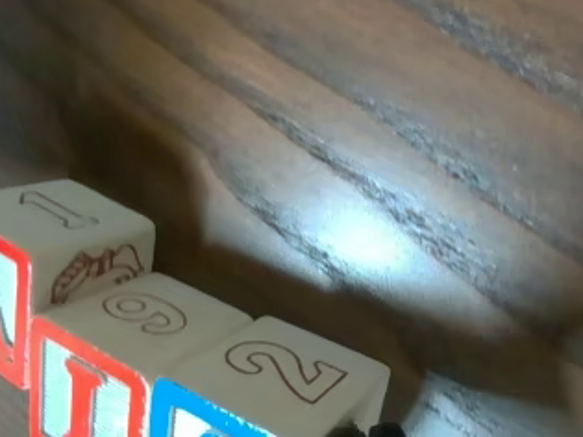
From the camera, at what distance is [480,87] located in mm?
91

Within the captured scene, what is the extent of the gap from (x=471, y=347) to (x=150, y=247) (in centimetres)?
7.1

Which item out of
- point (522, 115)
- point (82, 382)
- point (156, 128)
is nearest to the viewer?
point (522, 115)

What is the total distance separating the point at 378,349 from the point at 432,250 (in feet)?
0.07

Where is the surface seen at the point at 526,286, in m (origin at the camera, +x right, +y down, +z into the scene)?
(0.038, 0.011, 0.092)

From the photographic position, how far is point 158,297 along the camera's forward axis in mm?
122

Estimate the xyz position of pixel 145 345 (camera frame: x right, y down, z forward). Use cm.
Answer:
(-2.5, 2.2, 10.7)

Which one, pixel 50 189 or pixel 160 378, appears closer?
pixel 160 378

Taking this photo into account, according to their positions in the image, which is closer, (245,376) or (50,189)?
(245,376)

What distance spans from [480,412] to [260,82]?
71mm

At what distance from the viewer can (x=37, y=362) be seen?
0.12 meters

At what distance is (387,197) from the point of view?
0.338 ft

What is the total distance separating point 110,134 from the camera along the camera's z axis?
0.451ft

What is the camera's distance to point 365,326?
0.362 feet

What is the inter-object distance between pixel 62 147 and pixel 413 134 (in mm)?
88

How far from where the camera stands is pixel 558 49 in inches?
3.30

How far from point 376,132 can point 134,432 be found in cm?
6.5

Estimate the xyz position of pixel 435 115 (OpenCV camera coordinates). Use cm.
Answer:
(2.3, -1.7, 9.6)

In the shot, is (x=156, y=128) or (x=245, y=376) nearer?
(x=245, y=376)

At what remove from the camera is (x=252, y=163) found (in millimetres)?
118

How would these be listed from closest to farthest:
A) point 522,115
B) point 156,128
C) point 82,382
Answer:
point 522,115 → point 82,382 → point 156,128

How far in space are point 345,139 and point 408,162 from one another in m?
0.01

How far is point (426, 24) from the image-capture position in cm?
9.4
